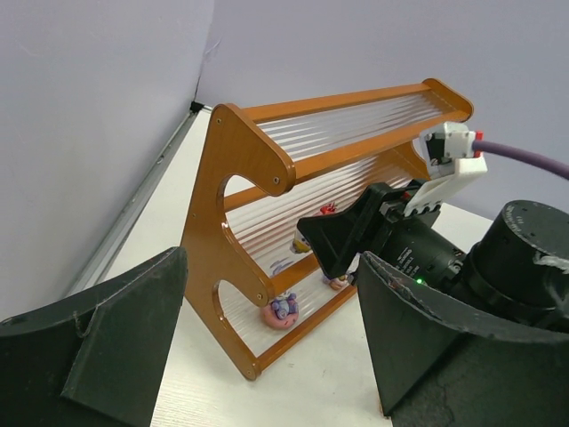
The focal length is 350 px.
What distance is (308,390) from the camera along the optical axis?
0.482 m

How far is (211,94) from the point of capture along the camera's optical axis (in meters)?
0.867

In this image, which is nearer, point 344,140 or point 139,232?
point 344,140

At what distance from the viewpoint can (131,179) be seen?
1.956ft

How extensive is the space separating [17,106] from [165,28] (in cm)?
30.8

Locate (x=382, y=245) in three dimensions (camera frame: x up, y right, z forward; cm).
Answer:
(-2.2, 8.2, 28.5)

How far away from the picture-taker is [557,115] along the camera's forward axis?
798mm

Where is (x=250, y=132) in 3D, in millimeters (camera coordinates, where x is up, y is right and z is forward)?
(75, -28, 306)

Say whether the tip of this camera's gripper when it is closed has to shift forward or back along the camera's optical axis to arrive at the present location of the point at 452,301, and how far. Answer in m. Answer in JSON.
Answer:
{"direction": "back", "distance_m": 0.060}

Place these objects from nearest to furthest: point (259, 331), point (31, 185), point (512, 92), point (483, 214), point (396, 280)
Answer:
1. point (396, 280)
2. point (31, 185)
3. point (259, 331)
4. point (512, 92)
5. point (483, 214)

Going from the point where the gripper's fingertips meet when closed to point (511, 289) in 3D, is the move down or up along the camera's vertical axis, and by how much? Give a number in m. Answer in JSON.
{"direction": "down", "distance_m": 0.028}

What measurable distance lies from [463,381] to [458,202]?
104.9 cm

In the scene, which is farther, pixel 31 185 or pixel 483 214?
pixel 483 214

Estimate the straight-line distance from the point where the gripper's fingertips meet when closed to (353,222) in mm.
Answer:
174

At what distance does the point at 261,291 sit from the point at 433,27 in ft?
2.184

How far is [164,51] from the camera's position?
1.726 ft

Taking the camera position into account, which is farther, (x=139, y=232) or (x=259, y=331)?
(x=139, y=232)

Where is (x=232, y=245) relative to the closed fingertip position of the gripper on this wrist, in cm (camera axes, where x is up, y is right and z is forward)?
(-1.4, -5.0, 23.2)

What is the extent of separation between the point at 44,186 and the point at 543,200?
3.749 feet

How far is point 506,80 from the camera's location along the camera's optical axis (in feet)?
2.496

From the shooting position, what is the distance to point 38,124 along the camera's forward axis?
0.288 metres

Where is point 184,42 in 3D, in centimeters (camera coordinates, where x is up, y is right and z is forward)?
(31.2, -17.5, 61.8)

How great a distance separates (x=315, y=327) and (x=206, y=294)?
193 mm

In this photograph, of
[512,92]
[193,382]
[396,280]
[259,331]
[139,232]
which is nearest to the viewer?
[396,280]

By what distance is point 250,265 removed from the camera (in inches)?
14.68

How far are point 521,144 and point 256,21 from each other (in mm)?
700

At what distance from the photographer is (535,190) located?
3.086 ft
